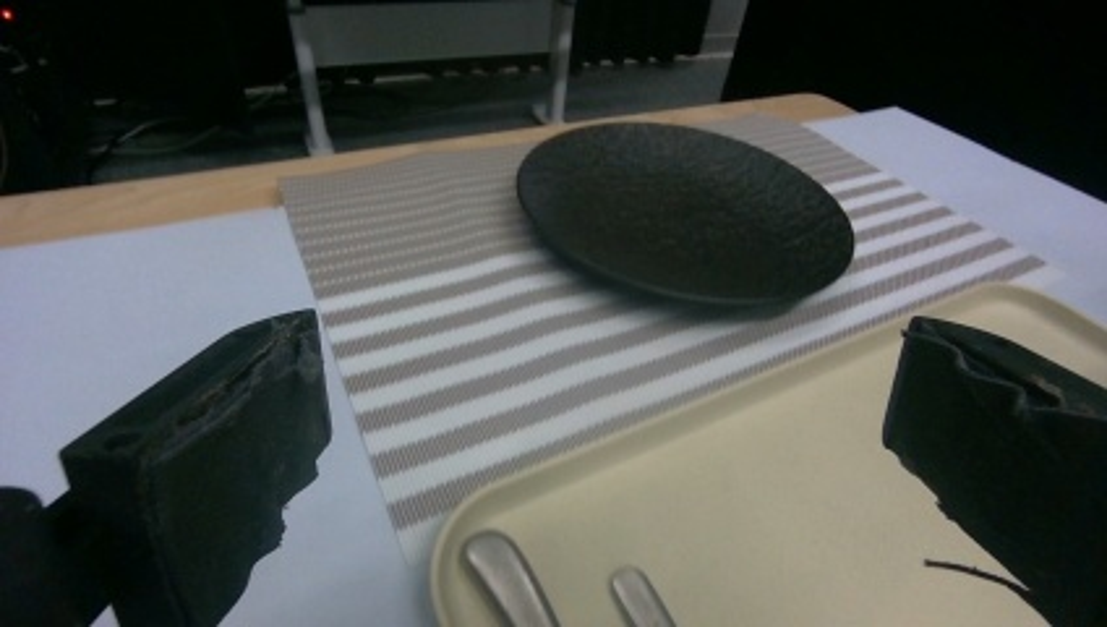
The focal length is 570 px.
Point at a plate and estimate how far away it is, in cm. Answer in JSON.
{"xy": [685, 212], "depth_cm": 37.1}
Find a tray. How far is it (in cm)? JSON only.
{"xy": [787, 500], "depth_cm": 22.4}
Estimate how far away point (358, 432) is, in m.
0.232
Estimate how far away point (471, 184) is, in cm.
38.6
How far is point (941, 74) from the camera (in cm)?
102.2
